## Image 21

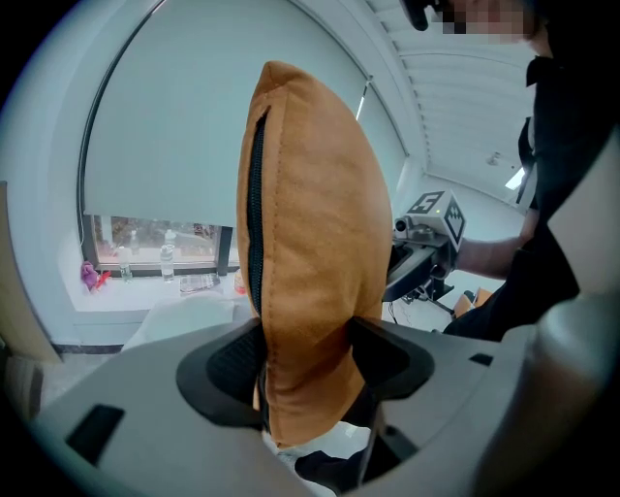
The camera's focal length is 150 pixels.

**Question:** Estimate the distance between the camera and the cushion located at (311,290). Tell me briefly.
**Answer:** 7 cm from the camera.

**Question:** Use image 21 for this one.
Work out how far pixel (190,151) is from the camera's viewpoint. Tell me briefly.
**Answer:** Its depth is about 56 cm.

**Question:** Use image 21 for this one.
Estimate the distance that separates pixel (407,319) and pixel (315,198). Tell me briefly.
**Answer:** My estimate is 273 cm.

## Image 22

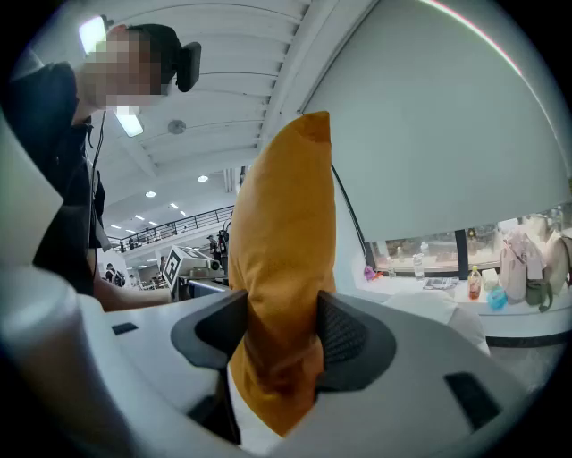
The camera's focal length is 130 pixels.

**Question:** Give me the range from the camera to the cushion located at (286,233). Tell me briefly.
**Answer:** 9 cm, roughly.

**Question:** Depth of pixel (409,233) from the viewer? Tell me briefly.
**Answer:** About 87 cm.

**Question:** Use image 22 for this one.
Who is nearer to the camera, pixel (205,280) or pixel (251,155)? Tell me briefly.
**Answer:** Pixel (205,280) is closest.

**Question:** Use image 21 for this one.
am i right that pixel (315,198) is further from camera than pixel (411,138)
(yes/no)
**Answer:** no

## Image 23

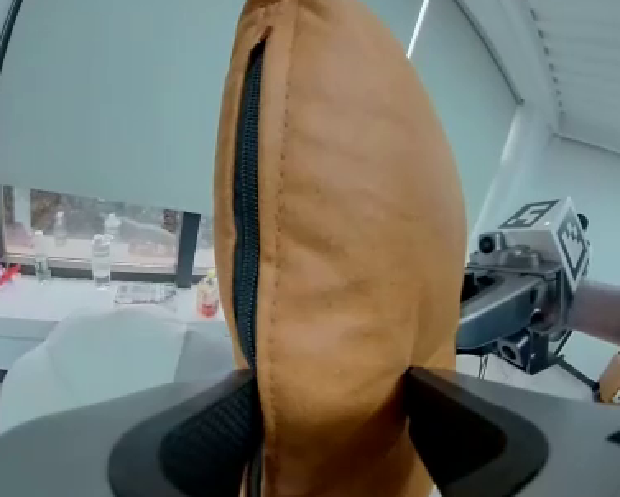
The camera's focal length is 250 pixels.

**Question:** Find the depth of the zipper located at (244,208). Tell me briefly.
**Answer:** It's 7 cm away.

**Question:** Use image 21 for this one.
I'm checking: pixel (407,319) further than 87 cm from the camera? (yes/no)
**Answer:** yes

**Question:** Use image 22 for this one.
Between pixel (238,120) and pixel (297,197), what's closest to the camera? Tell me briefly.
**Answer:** Pixel (297,197) is closest.

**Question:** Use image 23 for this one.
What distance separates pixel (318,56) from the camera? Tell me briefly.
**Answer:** It's about 7 cm away.

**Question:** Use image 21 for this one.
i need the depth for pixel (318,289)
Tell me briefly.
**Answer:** Maybe 8 cm.

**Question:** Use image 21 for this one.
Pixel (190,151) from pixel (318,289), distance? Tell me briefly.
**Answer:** I'd say 95 cm.

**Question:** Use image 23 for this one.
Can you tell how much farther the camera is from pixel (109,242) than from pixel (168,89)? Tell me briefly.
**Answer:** Roughly 12 cm.

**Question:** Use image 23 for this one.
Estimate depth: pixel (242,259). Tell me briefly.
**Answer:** Estimated at 7 cm.

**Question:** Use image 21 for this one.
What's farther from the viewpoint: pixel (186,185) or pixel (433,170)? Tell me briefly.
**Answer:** pixel (433,170)

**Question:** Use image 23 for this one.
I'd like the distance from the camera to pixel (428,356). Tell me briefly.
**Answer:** That's 9 cm.

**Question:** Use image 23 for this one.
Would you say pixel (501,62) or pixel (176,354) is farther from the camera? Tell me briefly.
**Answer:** Pixel (501,62) lies farther out.

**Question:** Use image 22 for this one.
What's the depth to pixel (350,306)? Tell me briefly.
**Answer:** 6 cm or so.

